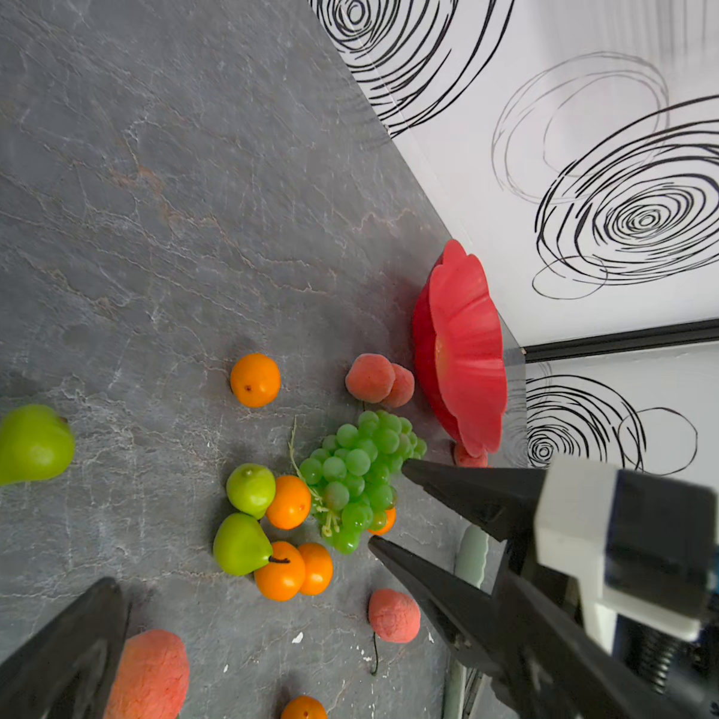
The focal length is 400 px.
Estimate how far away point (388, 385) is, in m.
0.355
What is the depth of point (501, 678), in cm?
18.7
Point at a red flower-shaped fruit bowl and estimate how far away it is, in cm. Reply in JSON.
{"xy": [457, 335], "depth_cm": 58.9}
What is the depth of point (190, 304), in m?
0.255
